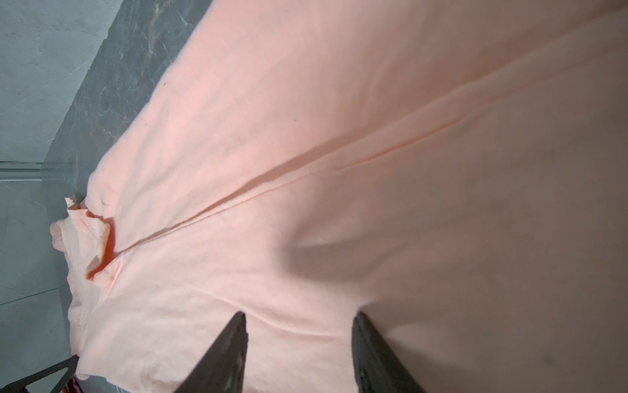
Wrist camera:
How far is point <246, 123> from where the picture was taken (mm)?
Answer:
117 millimetres.
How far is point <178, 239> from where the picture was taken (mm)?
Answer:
151 millimetres.
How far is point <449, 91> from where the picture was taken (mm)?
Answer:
72 millimetres.
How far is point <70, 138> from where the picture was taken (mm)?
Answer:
331 millimetres.
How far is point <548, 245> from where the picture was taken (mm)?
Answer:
63 millimetres.
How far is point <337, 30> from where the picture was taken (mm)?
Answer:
90 millimetres.
